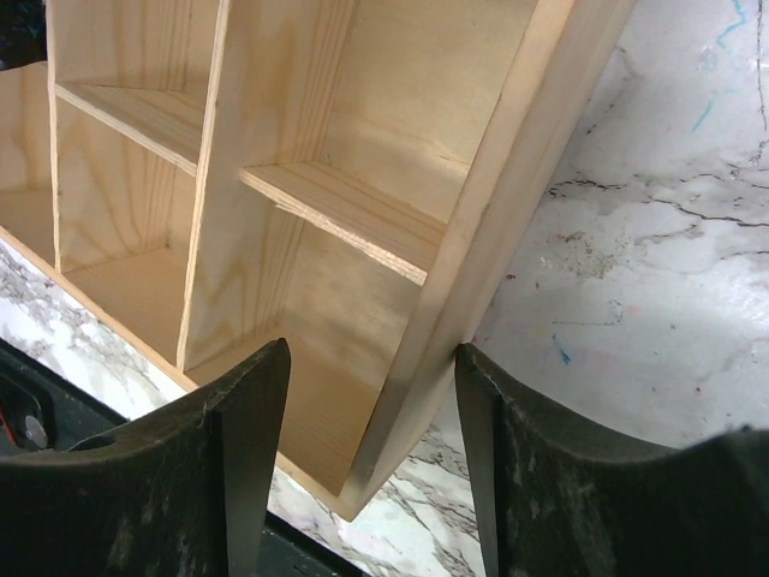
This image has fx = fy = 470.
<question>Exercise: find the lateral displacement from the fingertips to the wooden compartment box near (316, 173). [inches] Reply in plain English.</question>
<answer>The left/right gap between the gripper fingers and the wooden compartment box near (316, 173) measures 0.7 inches left.</answer>
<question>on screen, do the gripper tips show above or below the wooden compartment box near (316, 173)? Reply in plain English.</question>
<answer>In the photo, the gripper tips are below the wooden compartment box near (316, 173).</answer>
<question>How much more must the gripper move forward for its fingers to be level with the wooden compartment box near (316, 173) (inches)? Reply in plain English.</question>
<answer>Ignoring sideways offset, the wooden compartment box near (316, 173) is ahead of the fingertips along the tool axis by 2.0 inches.</answer>
